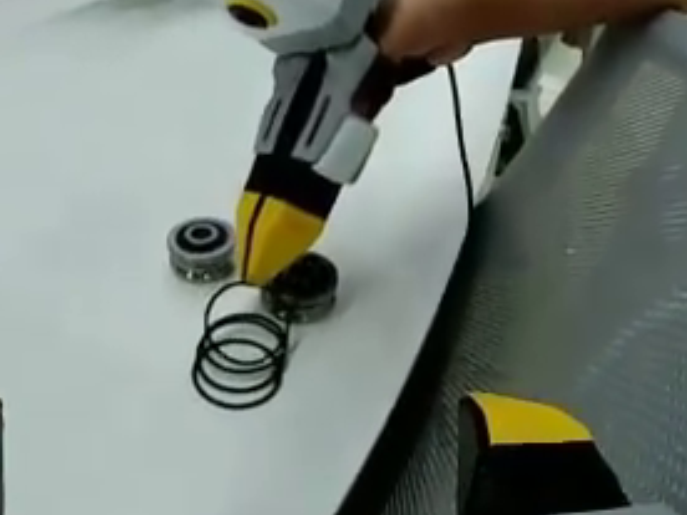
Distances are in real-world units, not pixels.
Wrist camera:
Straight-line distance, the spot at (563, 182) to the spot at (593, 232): three inches.
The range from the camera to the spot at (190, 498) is eight inches.
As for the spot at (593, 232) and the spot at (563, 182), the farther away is the spot at (563, 182).
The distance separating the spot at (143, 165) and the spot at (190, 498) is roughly eleven inches.
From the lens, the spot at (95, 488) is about eight inches away.
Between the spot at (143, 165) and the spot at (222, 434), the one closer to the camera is the spot at (222, 434).
